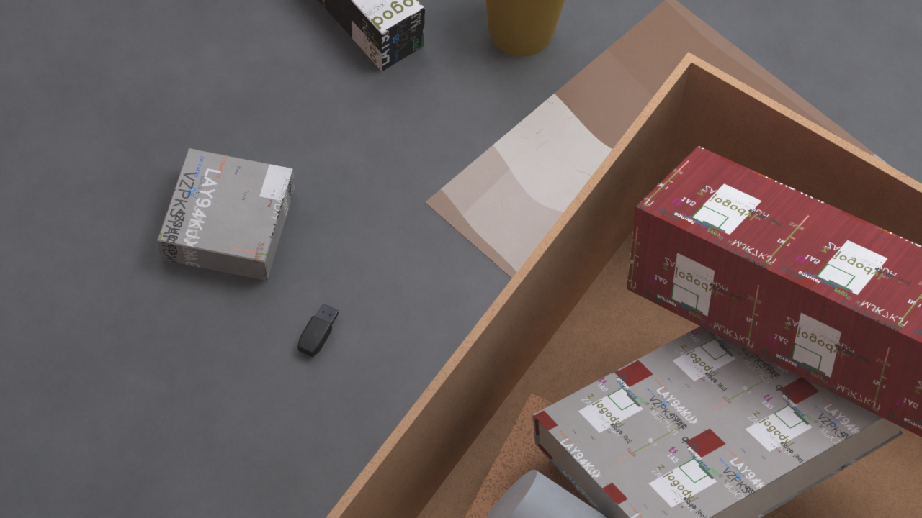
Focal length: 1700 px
Comparing the box seen at x=226, y=214 with the book seen at x=703, y=434, the object at greater depth is the box.
Measured from the camera, the surface at x=624, y=369 is 100.2 cm away.
In this image, the depth of the surface at x=504, y=48 is roughly 124.6 cm.
The camera depth at the plug seen at x=317, y=331 is 112.4 cm.
The surface at x=289, y=48 lies at roughly 124.5 cm from the camera.
The camera sees the surface at x=583, y=350 at a depth of 113.2 cm.
